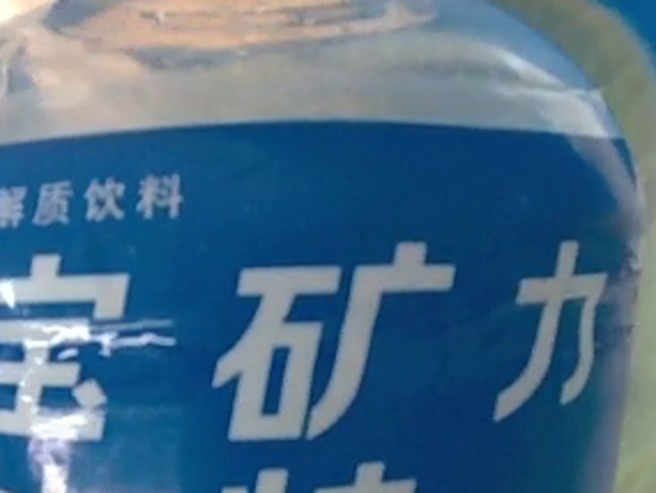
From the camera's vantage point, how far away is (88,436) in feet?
0.196

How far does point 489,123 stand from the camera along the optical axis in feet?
0.227

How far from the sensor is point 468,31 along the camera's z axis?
7.7cm

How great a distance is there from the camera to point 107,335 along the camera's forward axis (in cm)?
5.9

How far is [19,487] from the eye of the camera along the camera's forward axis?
62 mm

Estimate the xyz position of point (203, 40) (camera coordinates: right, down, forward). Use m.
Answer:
(-0.010, -0.016, 0.072)

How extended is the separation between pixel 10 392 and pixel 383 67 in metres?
0.037

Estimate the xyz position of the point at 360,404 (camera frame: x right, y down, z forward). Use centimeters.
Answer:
(0.2, 1.1, 6.1)

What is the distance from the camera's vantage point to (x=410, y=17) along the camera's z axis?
77mm

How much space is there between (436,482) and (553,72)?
0.037 m

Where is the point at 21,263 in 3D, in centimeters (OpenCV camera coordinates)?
(-2.1, 0.1, 6.1)

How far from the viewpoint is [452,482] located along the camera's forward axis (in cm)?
6.3

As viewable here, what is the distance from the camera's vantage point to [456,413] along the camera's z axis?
63mm

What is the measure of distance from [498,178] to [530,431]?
0.019 meters

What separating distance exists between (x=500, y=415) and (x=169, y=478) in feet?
0.079

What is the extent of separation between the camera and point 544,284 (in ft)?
0.220

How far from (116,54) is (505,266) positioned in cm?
3.4
